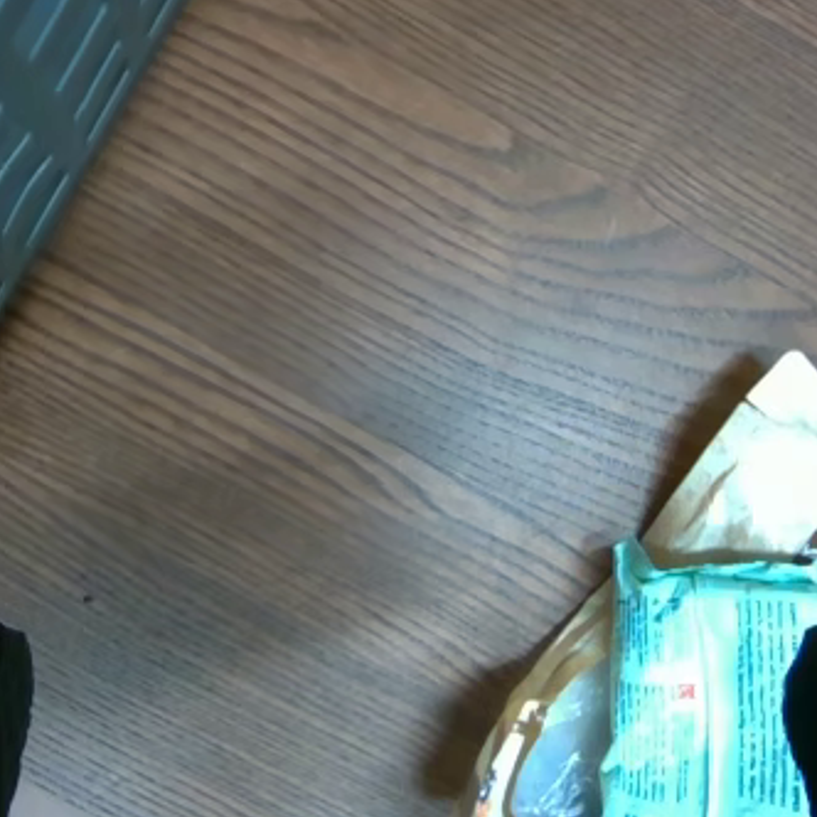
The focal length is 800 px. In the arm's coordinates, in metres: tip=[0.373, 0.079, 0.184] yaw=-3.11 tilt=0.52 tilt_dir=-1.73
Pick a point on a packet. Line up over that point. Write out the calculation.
Packet: at (796, 488)
Where the gripper would land: (343, 500)
Gap right in the picture ≈ 0.149 m
Gap up in the picture ≈ 0.006 m
Picture right, in the arm's axes = (cos(yaw), sin(yaw)) = (cos(-3.11), sin(-3.11)) = (-1.000, -0.032)
Picture up, in the arm's axes = (-sin(yaw), cos(yaw)) = (0.032, -1.000)
Move = gap right * picture right + gap up * picture up = 0.149 * (-1.000, -0.032) + 0.006 * (0.032, -1.000) = (-0.149, -0.011) m
Target = tip + move = (0.373, 0.079) + (-0.149, -0.011) = (0.224, 0.068) m
Length of the move = sqrt((-0.149)^2 + (-0.011)^2) = 0.149 m
Lined up before the move (within 0.02 m)? 0.149 >= 0.02, so no
